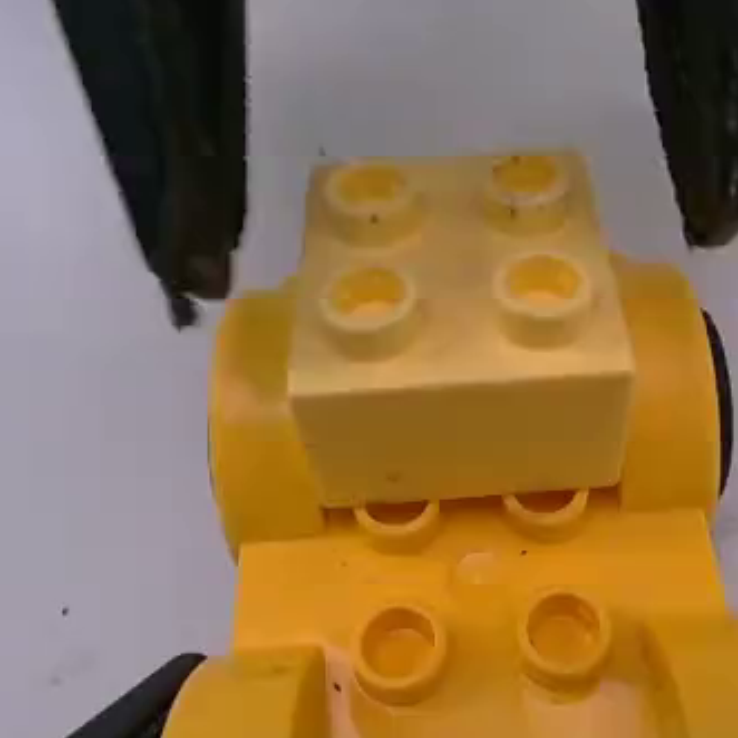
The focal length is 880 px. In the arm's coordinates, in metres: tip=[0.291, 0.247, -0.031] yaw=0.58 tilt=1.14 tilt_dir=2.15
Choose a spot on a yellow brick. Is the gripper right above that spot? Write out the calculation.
Yellow brick: at (460, 348)
Spot straight below the gripper: (501, 701)
Error right in the image ~ -0.003 m
Error up in the image ~ 0.020 m
Image right, in the arm's axes = (cos(yaw), sin(yaw)) = (cos(0.58), sin(0.58)) = (0.836, 0.548)
Image up, in the arm's axes = (-sin(yaw), cos(yaw)) = (-0.548, 0.836)
Move = error right * image right + error up * image up = -0.003 * (0.836, 0.548) + 0.020 * (-0.548, 0.836) = (-0.013, 0.015) m
Goal = tip + move = (0.291, 0.247) + (-0.013, 0.015) = (0.278, 0.262) m
Distance to move = sqrt((-0.013)**2 + 0.015**2) = 0.01985 m
Lined up (within 0.02 m)? 0.01985 < 0.02, so yes
